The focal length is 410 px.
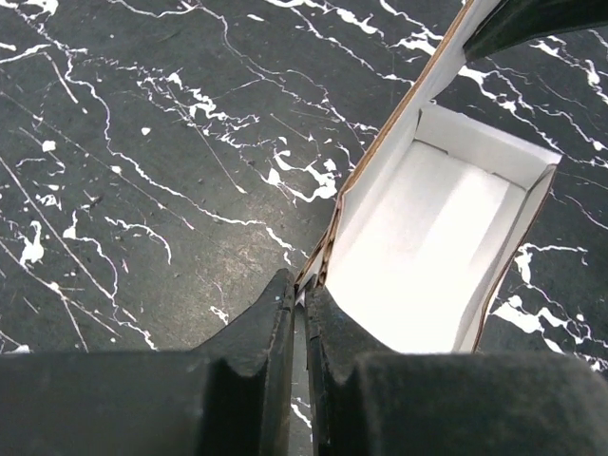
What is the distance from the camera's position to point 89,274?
0.199 meters

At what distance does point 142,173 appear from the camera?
8.55 inches

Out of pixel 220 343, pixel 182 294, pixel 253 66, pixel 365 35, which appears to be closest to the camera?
pixel 220 343

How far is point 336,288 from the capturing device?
21.3cm

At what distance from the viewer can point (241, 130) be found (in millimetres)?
234

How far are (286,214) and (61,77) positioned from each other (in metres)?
0.144

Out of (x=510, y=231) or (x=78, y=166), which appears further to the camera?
(x=510, y=231)

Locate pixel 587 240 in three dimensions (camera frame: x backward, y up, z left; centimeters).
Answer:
(-25.7, -0.8, -18.0)

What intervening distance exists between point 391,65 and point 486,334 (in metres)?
0.176

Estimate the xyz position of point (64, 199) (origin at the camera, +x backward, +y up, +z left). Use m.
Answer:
(-0.206, 0.015, 0.121)

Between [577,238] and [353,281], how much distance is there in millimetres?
153

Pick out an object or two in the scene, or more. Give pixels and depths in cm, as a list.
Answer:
- paper box (428, 242): 22.8 cm

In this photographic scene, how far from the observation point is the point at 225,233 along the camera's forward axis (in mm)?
216

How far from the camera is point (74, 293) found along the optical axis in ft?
0.639

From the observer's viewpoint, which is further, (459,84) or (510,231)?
(459,84)

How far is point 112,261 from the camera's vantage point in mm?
202

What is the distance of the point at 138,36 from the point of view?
239 mm

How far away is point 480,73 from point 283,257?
0.618ft
